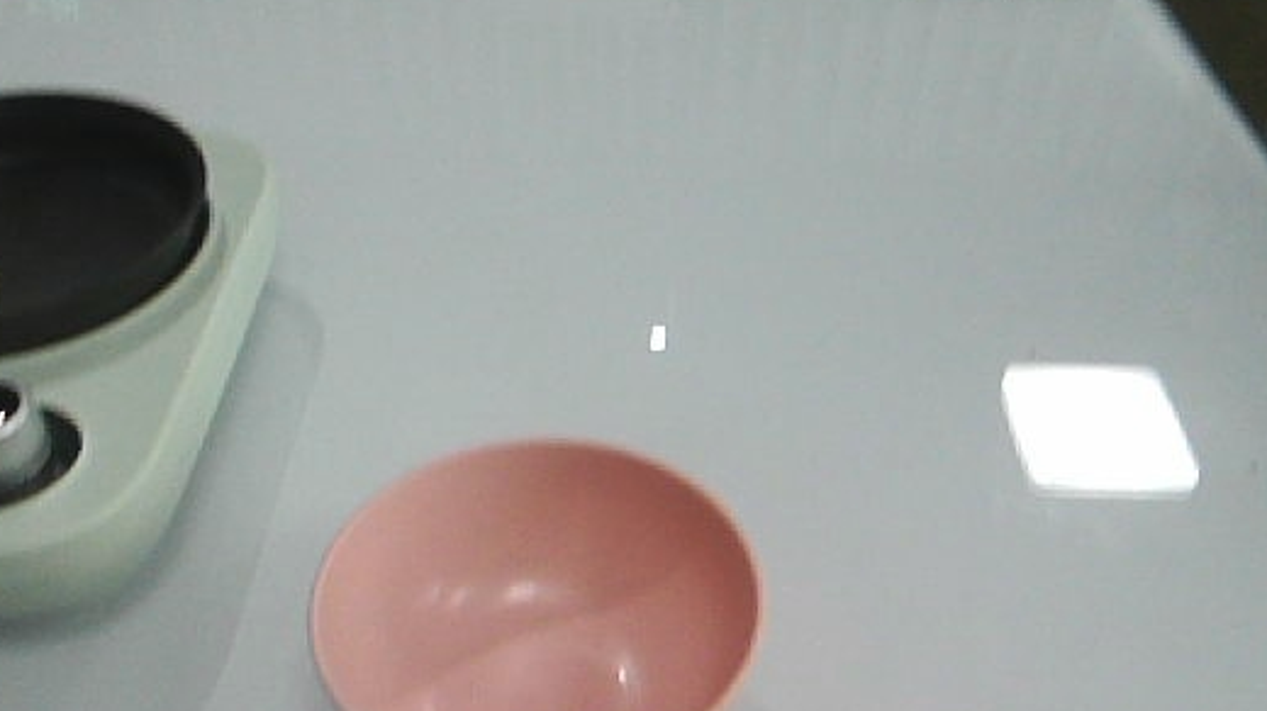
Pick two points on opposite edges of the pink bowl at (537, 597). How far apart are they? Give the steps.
True size ≈ 13.5 cm
Edges: (312, 627), (759, 594)
Size in pixels = √((759 − 312)² + (627 − 594)²) = 448 px
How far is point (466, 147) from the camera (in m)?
0.67
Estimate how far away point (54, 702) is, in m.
0.40
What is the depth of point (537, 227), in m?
0.62
